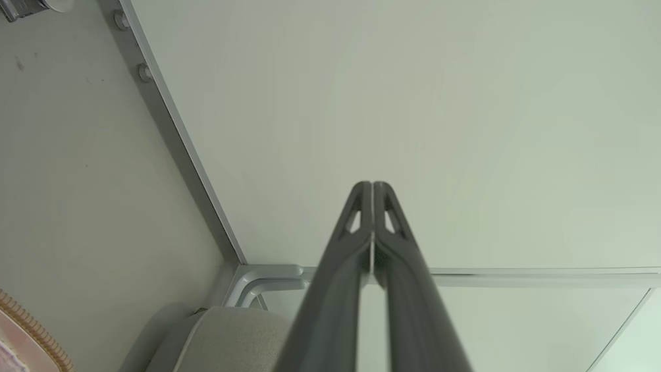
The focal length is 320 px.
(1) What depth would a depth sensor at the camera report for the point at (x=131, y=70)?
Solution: ~25.2 inches
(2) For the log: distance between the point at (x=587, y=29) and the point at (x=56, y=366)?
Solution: ~31.7 inches
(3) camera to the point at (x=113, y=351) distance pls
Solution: ~23.5 inches
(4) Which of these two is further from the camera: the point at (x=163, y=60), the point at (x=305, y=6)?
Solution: the point at (x=163, y=60)
